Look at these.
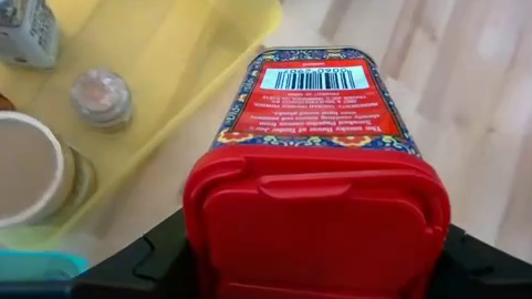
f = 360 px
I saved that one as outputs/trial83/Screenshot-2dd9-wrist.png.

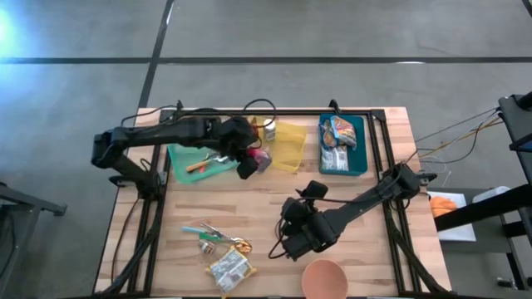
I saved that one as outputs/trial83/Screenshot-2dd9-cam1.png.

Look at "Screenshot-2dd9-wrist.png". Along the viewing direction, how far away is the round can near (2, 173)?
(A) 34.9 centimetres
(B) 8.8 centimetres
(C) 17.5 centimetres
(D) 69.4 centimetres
(C) 17.5 centimetres
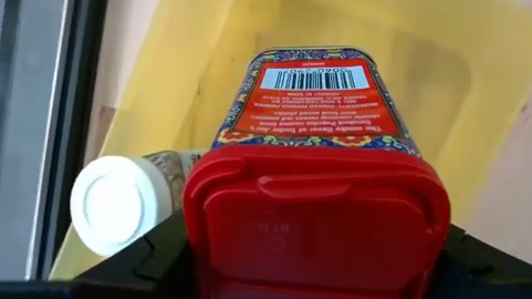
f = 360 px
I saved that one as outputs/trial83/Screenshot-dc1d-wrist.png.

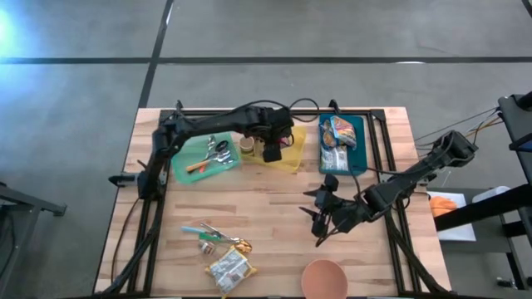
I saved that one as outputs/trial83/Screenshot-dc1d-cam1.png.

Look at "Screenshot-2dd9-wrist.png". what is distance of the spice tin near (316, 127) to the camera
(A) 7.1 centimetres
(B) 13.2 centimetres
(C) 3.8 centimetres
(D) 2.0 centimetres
(A) 7.1 centimetres
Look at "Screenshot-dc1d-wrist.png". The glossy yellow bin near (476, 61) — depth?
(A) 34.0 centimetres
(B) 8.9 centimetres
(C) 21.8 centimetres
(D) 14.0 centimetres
(C) 21.8 centimetres
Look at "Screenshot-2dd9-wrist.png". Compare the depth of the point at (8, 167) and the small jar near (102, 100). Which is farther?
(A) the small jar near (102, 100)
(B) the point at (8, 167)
(A) the small jar near (102, 100)
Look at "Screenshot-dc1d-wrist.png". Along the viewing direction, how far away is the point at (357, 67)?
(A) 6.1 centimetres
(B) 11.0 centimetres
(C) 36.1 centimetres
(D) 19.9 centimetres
(B) 11.0 centimetres
